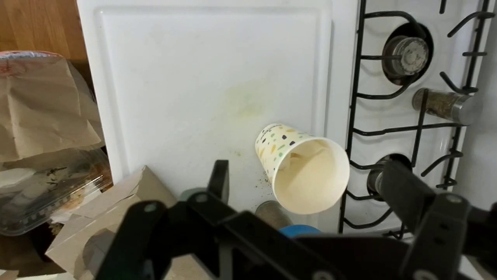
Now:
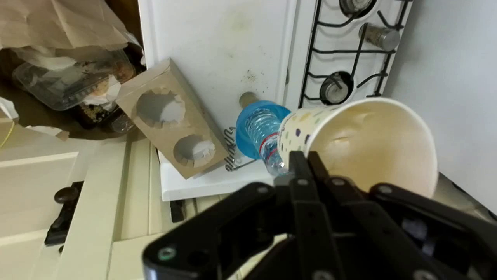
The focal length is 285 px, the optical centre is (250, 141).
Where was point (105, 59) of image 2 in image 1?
[80, 162]
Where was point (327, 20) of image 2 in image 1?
[370, 90]
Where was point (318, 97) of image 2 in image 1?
[367, 193]
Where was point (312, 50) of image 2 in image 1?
[353, 132]
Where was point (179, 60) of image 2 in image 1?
[160, 168]
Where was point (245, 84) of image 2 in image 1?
[262, 190]
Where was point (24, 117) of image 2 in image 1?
out of view
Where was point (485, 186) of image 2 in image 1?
out of view
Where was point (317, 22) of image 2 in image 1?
[355, 95]
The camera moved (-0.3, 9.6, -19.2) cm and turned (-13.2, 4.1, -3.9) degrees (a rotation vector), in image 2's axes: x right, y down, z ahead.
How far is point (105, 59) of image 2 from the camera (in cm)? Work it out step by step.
In image 1: (80, 162)
Lens distortion: small
Corrected for the turn = (80, 162) rotated by (13.2, -4.1, 3.9) degrees = (49, 82)
Shift in x = 49 − 105 = -56 px
Pixels from centre = 49 − 250 = -201 px
Depth = (focal length × move right − pixels from centre × move ahead) / shift = (285 × (-0.3) − (-201) × (-19.2)) / (-56) = (-85.5 − 3859.2) / (-56) = -3944.7 / (-56) = 70.4 cm
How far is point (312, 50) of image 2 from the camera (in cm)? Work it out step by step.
In image 1: (353, 132)
Lens distortion: small
Corrected for the turn = (353, 132) rotated by (13.2, -4.1, 3.9) degrees = (336, 72)
Shift in x = 336 − 312 = 24 px
Pixels from centre = 336 − 250 = 86 px
Depth = (focal length × move right − pixels from centre × move ahead) / shift = (285 × (-0.3) − 86 × (-19.2)) / 24 = (-85.5 − (-1651.2)) / 24 = 1565.7 / 24 = 65.2 cm
